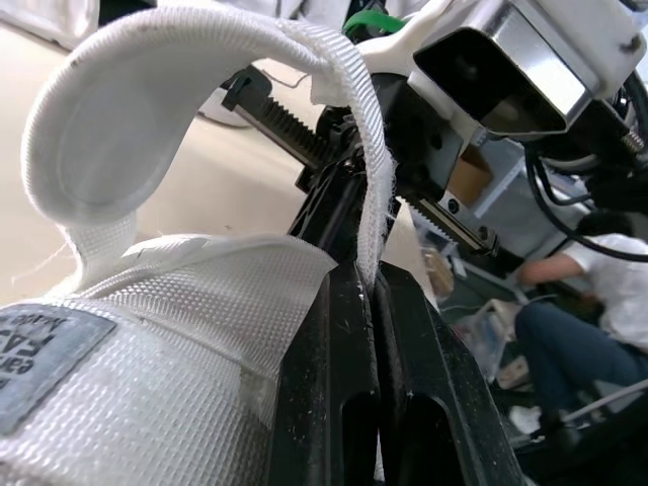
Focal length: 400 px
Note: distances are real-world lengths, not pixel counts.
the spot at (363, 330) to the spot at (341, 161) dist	9.0 cm.
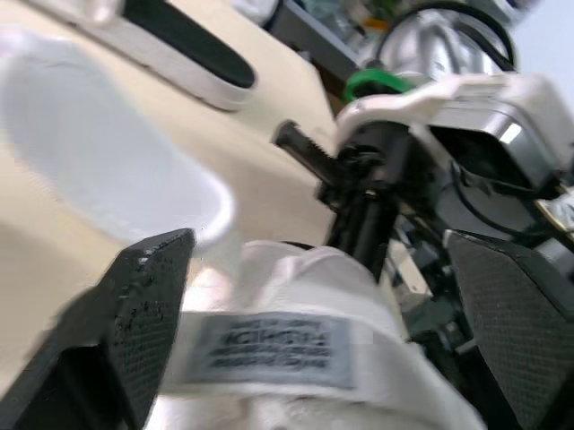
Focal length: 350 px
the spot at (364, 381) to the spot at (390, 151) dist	11.8 cm.
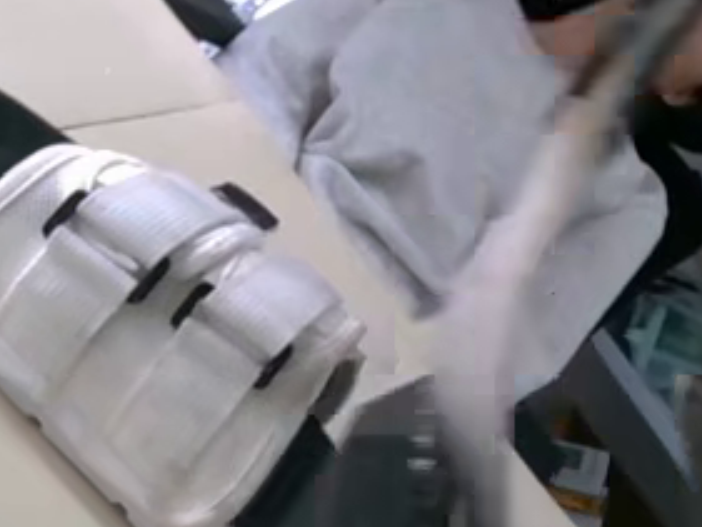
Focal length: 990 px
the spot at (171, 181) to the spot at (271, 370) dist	5.9 cm.
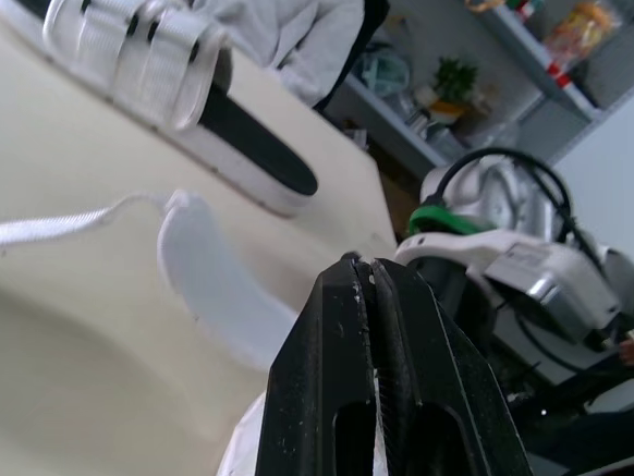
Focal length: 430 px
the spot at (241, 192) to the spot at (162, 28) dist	12.5 cm.
